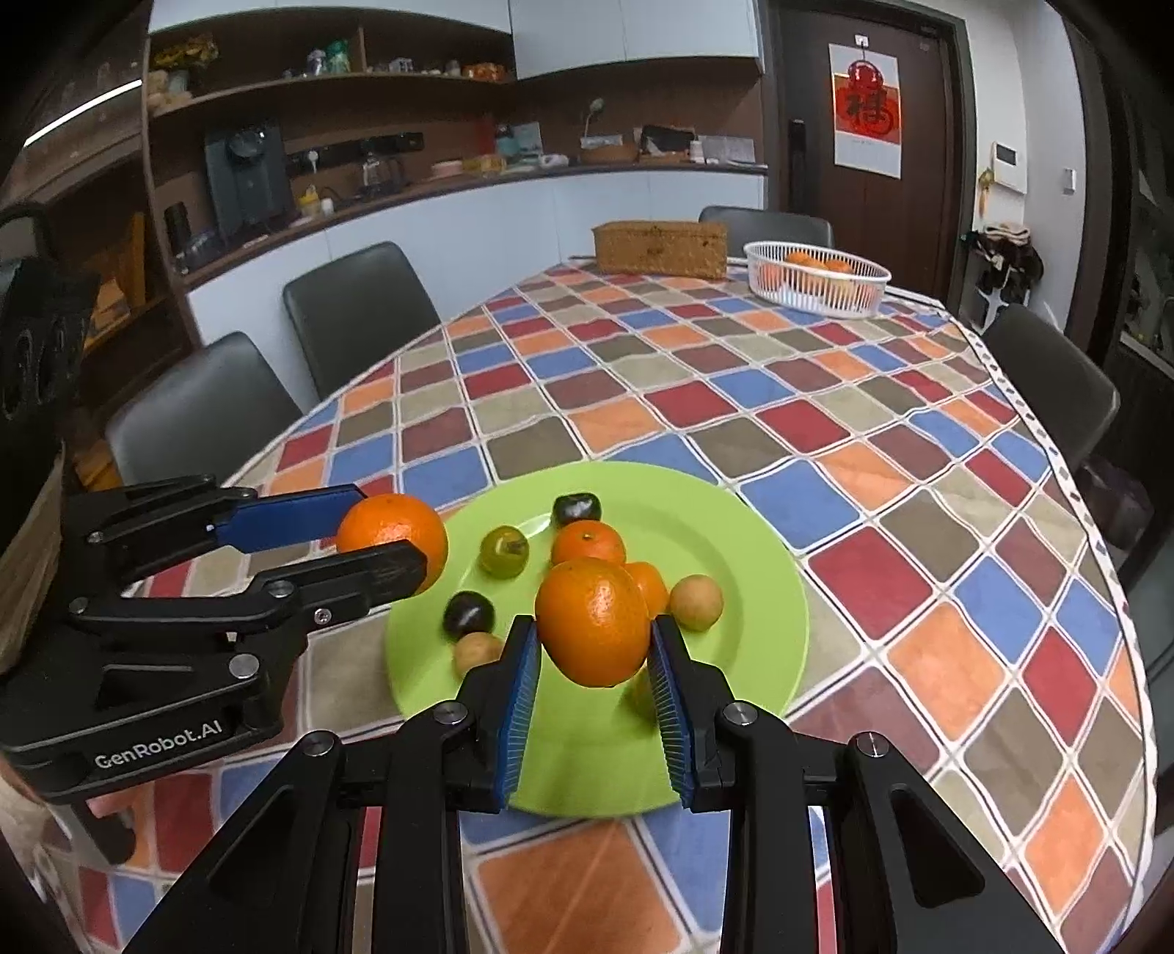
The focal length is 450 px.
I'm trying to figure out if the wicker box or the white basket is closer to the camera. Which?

white basket

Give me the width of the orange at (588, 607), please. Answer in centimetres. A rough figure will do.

3

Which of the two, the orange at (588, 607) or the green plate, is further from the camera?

green plate

